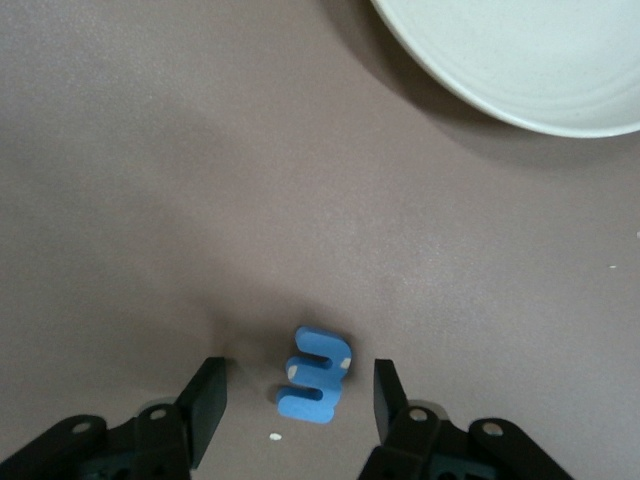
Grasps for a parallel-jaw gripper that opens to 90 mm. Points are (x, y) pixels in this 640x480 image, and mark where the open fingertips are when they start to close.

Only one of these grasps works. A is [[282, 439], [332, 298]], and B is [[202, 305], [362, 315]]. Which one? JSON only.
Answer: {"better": "A", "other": "slips"}

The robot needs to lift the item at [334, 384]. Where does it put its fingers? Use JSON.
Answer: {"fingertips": [[259, 361], [364, 381]]}

